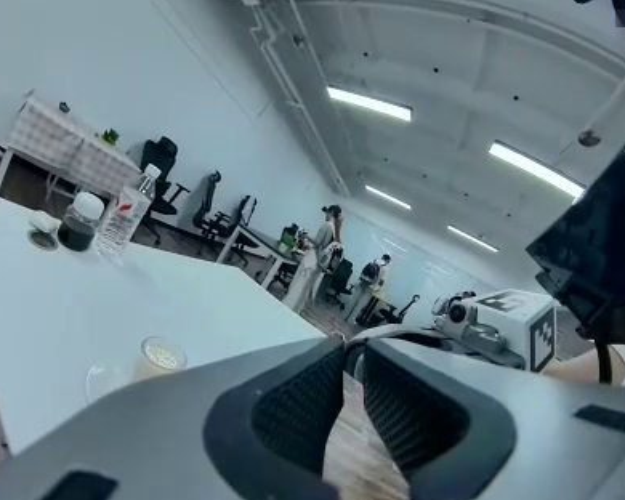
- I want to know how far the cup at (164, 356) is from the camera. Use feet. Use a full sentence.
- The distance between the lens and the cup at (164, 356) is 0.8 feet.
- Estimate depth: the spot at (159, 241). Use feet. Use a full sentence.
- The estimated depth of the spot at (159, 241) from the camera is 8.9 feet.
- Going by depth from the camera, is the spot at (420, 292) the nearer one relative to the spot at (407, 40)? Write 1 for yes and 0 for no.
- 0
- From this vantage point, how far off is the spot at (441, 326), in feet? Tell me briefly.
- The depth at the spot at (441, 326) is 0.7 feet.
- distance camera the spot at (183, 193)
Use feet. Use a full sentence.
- Looking through the camera, the spot at (183, 193) is about 10.6 feet away.
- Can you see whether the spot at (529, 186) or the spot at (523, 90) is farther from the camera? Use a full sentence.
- Comparing how far the spot at (529, 186) and the spot at (523, 90) are from the camera, the farther is the spot at (529, 186).
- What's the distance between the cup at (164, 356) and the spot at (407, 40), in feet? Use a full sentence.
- The vector from the cup at (164, 356) to the spot at (407, 40) has a length of 11.1 feet.
